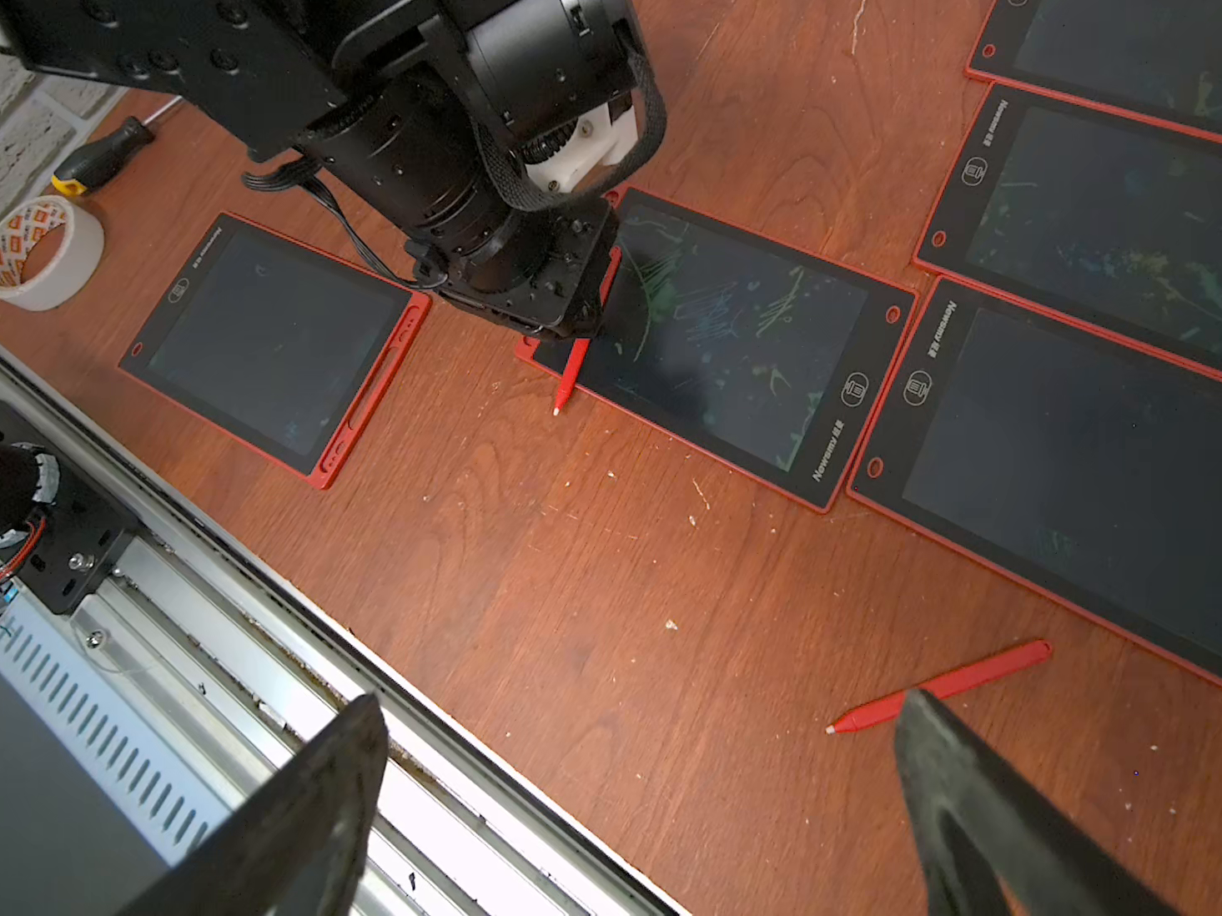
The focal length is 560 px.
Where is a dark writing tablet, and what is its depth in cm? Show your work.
Position in the image: (746, 344)
Opposite edges: (695, 445), (772, 241)
Apparent size = √((772 − 695)² + (445 − 241)²) = 218 px
Physical size ≈ 13.5 cm
Depth = focal length × physical size ÷ apparent size = 560 × 13.5 ÷ 218 = 34.7 cm
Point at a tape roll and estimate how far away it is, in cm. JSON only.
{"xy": [40, 215], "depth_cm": 46.1}
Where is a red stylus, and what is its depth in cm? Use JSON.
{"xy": [968, 677], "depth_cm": 28.0}
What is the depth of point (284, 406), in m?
0.387
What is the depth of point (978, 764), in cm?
7.7
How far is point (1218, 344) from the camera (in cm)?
31.0
